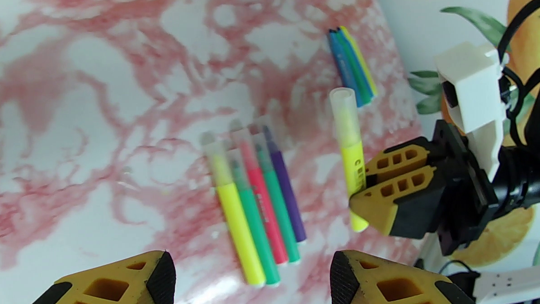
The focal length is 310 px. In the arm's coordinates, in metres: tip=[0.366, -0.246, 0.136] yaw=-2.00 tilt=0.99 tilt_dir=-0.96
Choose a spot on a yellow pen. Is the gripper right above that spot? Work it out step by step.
Yellow pen: pixel (354, 171)
Going straight down, the gripper lands at: (121, 231)
Gap right in the image ≈ 0.120 m
Gap up in the image ≈ 0.041 m
Image right, in the arm's axes = (cos(yaw), sin(yaw)) = (cos(-2.00), sin(-2.00)) = (-0.416, -0.909)
Image up, in the arm's axes = (-sin(yaw), cos(yaw)) = (0.909, -0.416)
Move = gap right · image right + gap up · image up = 0.120 · (-0.416, -0.909) + 0.041 · (0.909, -0.416) = (-0.013, -0.126) m
Goal = tip + move = (0.366, -0.246) + (-0.013, -0.126) = (0.353, -0.372) m
Length of the move = √((-0.013)² + (-0.126)²) = 0.127 m
Lined up (within 0.02 m)? 0.127 ≥ 0.02, so no
